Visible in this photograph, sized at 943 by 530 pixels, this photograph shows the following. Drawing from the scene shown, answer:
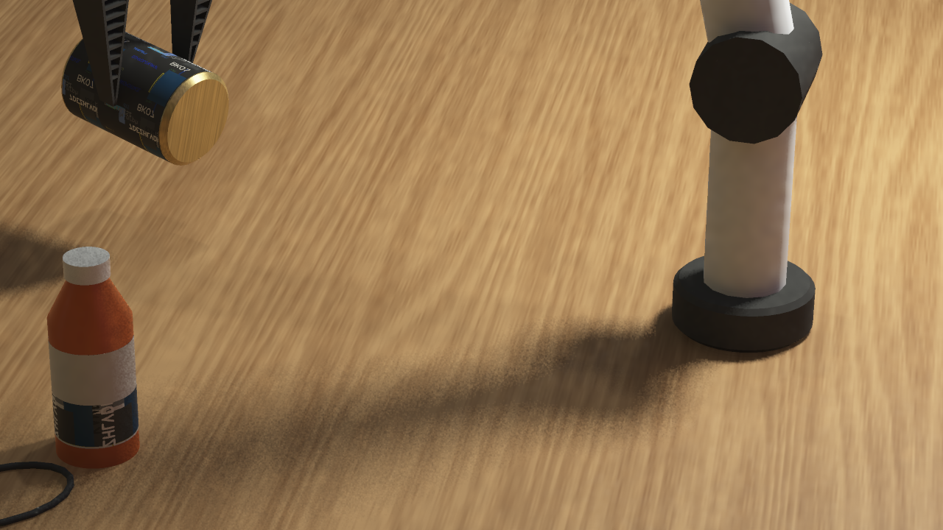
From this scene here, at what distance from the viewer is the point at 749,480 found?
1.72 m

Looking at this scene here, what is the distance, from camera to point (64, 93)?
1986mm

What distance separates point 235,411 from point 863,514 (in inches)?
16.91

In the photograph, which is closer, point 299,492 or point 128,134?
point 299,492

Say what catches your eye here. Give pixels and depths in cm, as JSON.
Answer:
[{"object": "can", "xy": [152, 101], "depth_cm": 193.5}]

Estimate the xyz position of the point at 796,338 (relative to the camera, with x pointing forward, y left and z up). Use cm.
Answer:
(188.8, -23.2, -5.2)

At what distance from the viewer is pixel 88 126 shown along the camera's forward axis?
2.24m

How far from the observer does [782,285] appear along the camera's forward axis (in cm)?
189.6

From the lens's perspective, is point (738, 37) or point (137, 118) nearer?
point (738, 37)

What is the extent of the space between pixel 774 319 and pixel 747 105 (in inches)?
6.39

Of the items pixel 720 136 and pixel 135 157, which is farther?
pixel 135 157

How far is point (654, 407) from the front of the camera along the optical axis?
1808 mm

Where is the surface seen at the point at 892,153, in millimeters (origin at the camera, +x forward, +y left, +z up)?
(2207, -351, 93)

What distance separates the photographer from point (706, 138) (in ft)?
7.33

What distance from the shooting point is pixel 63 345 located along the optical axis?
169.3cm

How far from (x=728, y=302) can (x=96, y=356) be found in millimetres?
461

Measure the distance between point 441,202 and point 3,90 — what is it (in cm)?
45.0

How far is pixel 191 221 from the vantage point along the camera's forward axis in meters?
2.08
